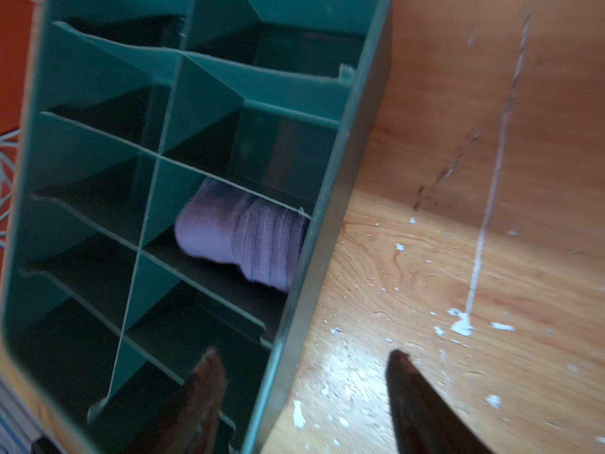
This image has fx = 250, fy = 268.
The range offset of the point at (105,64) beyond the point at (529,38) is three inches.
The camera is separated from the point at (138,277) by seven inches.
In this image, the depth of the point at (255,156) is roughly eight inches.
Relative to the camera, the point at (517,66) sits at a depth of six inches.
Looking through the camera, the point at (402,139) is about seven inches away.
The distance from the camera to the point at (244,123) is eight inches.
